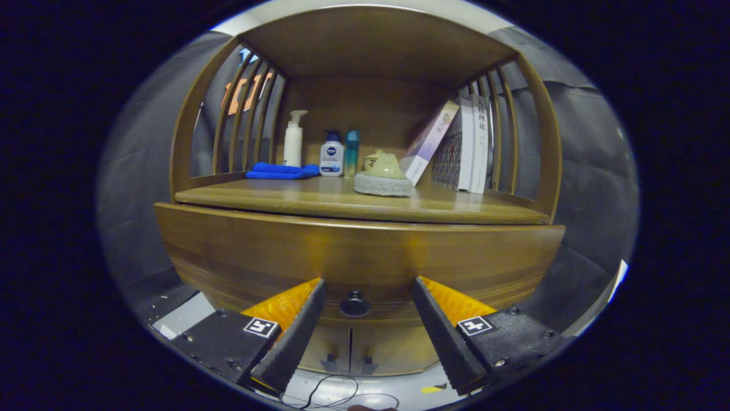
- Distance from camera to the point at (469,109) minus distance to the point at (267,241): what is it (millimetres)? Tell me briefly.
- 168 millimetres farther.
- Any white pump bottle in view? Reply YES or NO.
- YES
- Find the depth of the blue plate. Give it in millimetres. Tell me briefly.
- I don't see a blue plate.
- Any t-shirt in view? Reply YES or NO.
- NO
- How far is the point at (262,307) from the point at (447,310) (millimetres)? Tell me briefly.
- Straight line: 115 millimetres.
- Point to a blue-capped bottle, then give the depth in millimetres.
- (331,154), 443 millimetres
